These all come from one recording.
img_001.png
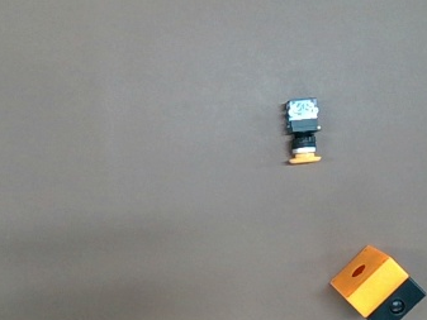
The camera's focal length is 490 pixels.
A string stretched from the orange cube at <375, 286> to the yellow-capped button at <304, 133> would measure 19.9 cm.
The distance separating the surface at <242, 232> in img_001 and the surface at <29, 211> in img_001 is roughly 27.5 cm.
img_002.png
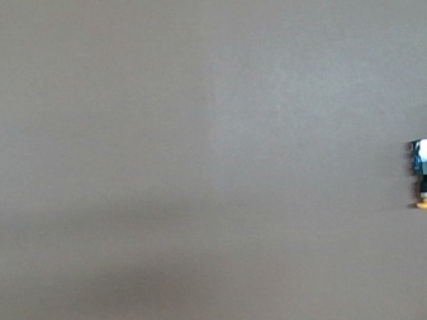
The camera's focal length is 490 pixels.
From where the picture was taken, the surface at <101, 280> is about 59.0 cm away.
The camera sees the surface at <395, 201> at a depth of 57.4 cm.
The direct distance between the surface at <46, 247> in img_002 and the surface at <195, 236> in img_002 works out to 18.6 cm.
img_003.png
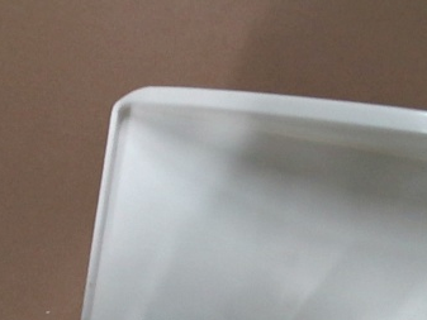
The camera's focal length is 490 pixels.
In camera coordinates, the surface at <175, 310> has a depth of 15.7 cm.
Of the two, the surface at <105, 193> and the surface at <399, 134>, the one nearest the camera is the surface at <399, 134>.
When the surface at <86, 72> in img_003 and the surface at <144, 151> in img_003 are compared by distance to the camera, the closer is the surface at <144, 151> in img_003.
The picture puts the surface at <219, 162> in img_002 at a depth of 58.1 cm.
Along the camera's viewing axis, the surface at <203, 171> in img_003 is 15.2 cm out.
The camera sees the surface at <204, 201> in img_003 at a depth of 15.4 cm.
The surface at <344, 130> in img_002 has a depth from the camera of 57.4 cm.
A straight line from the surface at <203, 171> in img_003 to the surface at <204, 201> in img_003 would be 1.0 cm long.
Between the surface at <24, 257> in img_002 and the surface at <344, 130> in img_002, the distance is 41.4 cm.
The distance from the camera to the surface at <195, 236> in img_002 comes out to 58.4 cm.
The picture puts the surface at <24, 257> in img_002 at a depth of 59.3 cm.
